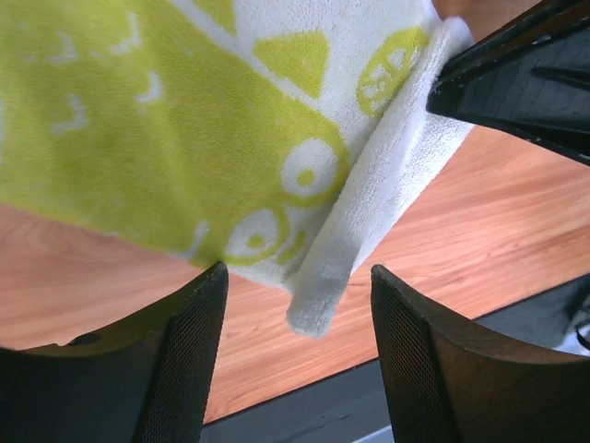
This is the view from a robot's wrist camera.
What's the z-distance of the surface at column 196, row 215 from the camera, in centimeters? Approximately 13 centimetres.
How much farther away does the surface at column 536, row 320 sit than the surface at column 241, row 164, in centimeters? The surface at column 536, row 320 is 21 centimetres farther back.
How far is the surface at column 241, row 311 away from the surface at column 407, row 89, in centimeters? Somewhere around 13 centimetres.
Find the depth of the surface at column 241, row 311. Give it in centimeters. 19 centimetres.
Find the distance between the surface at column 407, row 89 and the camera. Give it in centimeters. The surface at column 407, row 89 sits about 13 centimetres away.
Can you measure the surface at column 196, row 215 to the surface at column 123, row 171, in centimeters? roughly 3 centimetres
